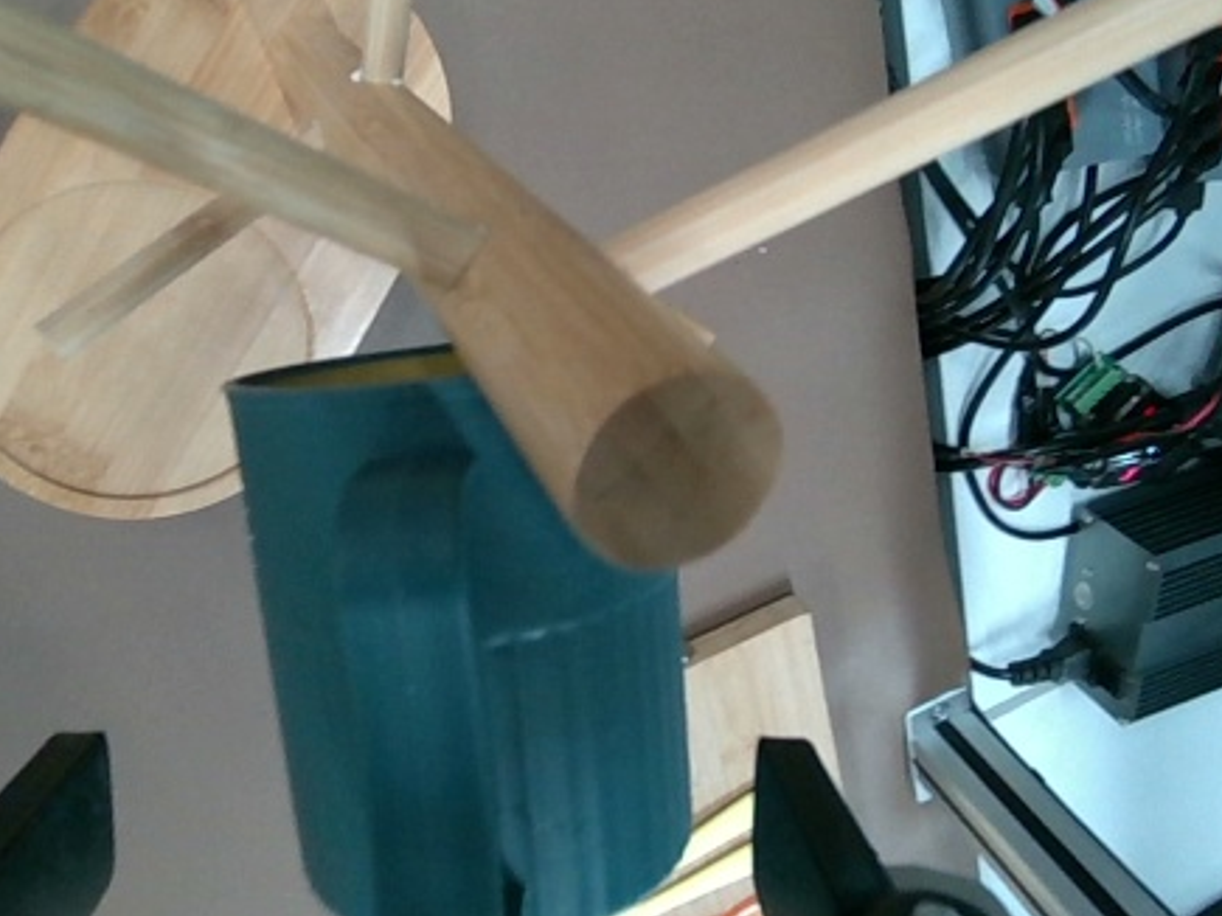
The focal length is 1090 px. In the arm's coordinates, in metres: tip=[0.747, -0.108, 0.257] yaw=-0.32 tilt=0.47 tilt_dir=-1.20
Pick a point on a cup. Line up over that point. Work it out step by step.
Cup: pixel (464, 687)
Spot straight below the gripper: (432, 800)
Gap right in the image: about 0.004 m
Gap up in the image: about 0.027 m
Image right, in the arm's axes = (cos(yaw), sin(yaw)) = (cos(-0.32), sin(-0.32)) = (0.949, -0.315)
Image up, in the arm's axes = (-sin(yaw), cos(yaw)) = (0.315, 0.949)
Move = gap right * image right + gap up * image up = 0.004 * (0.949, -0.315) + 0.027 * (0.315, 0.949) = (0.012, 0.024) m
Target = tip + move = (0.747, -0.108) + (0.012, 0.024) = (0.759, -0.084) m
Length of the move = sqrt(0.012^2 + 0.024^2) = 0.027 m
Lined up before the move (within 0.02 m)? 0.027 >= 0.02, so no
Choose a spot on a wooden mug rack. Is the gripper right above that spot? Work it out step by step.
Wooden mug rack: pixel (549, 321)
Spot straight below the gripper: (432, 800)
Gap right in the image: about 0.015 m
Gap up in the image: about 0.080 m
Image right, in the arm's axes = (cos(yaw), sin(yaw)) = (cos(-0.32), sin(-0.32)) = (0.949, -0.315)
Image up, in the arm's axes = (-sin(yaw), cos(yaw)) = (0.315, 0.949)
Move = gap right * image right + gap up * image up = 0.015 * (0.949, -0.315) + 0.080 * (0.315, 0.949) = (0.039, 0.071) m
Target = tip + move = (0.747, -0.108) + (0.039, 0.071) = (0.786, -0.037) m
Length of the move = sqrt(0.039^2 + 0.071^2) = 0.081 m
Lined up (within 0.02 m)? 0.081 >= 0.02, so no
